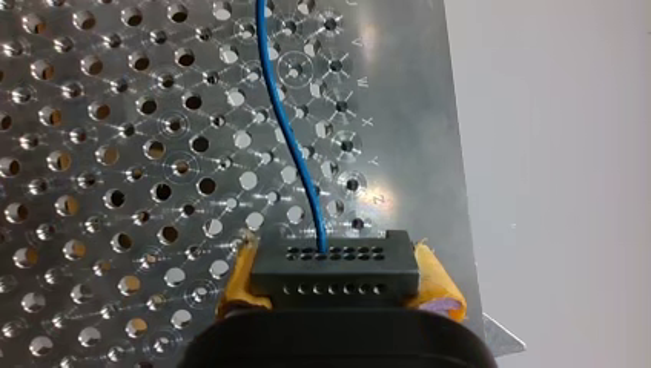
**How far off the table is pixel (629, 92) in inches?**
0.0

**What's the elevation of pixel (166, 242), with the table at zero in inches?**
0.6

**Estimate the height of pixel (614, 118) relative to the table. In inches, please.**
0.0

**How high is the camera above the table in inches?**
9.4

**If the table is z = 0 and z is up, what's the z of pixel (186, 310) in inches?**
0.7

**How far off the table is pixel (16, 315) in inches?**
0.8

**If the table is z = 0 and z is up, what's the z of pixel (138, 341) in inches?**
0.8

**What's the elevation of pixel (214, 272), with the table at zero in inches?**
0.7

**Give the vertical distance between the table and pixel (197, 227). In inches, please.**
0.6

